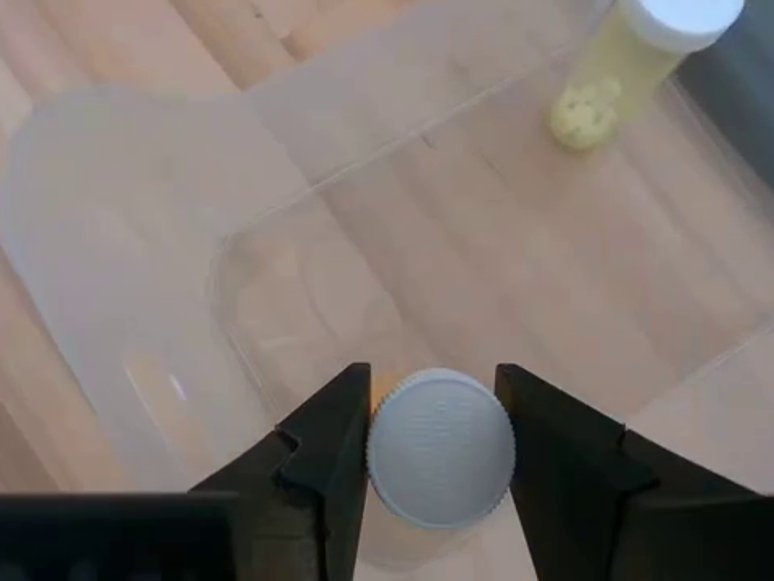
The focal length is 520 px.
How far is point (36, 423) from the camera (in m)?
0.158
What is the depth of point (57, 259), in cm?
16.6
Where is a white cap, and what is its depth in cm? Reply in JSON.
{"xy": [442, 438], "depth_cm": 9.4}
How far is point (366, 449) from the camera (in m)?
0.094
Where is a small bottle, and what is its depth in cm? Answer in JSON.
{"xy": [653, 31], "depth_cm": 11.8}
